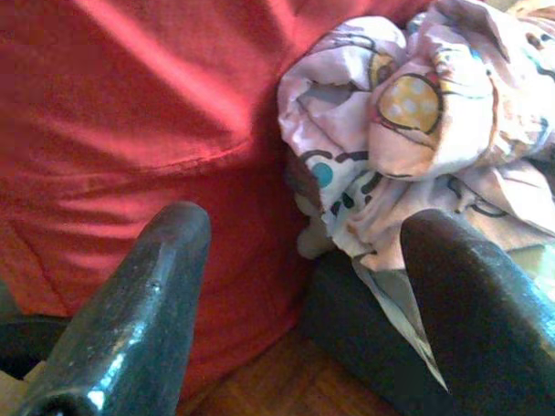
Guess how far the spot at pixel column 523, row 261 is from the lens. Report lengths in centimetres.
36.0 centimetres
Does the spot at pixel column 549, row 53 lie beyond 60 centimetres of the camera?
no
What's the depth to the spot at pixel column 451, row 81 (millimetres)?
332 millimetres
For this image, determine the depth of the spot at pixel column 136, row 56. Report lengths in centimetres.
23.1 centimetres
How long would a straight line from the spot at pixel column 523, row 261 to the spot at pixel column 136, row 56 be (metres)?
0.387 metres
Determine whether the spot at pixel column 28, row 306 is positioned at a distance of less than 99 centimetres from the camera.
yes
